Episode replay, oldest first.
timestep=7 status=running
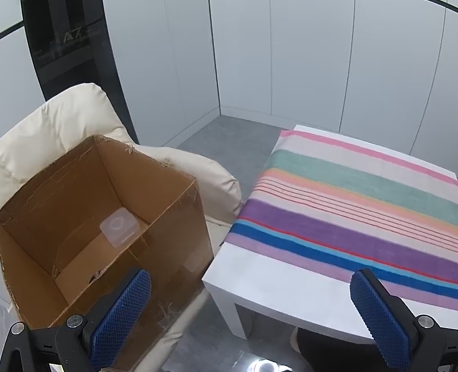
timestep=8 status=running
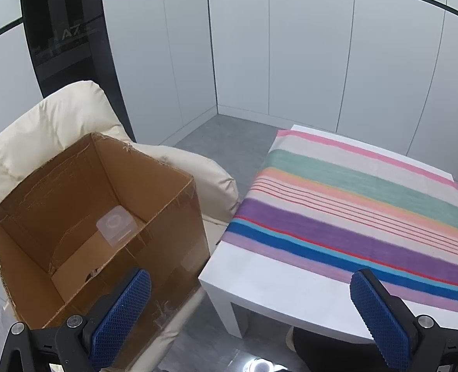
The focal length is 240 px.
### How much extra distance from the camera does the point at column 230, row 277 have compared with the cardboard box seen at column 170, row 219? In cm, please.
~10.0 cm.

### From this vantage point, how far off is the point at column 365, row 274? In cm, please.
~8.8 cm.

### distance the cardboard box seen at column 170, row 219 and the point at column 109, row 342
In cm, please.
~20.3 cm.

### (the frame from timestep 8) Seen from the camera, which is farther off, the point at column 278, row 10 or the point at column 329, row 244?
The point at column 278, row 10.

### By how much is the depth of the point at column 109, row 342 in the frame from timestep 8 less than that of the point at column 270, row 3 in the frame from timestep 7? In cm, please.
97.7 cm.

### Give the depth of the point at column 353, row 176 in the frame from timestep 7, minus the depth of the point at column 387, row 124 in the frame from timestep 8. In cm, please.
-59.6 cm.

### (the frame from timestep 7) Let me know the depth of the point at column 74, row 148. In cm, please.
~39.3 cm.

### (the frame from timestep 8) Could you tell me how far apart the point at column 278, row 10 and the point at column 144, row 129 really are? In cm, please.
~100.6 cm.

